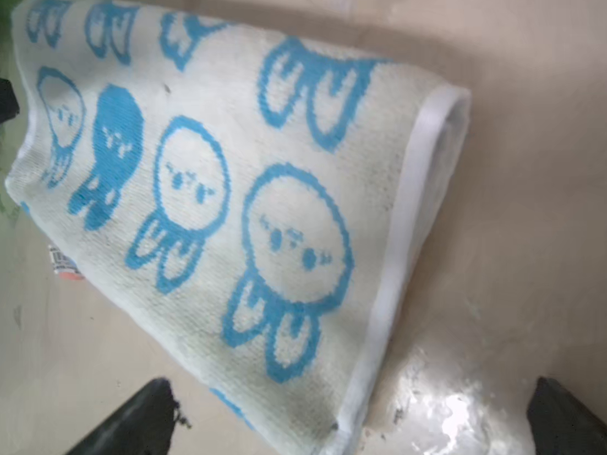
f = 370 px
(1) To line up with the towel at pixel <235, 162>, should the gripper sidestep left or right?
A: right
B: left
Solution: B: left
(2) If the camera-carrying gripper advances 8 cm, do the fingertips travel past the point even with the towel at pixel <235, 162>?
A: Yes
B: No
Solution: A: Yes
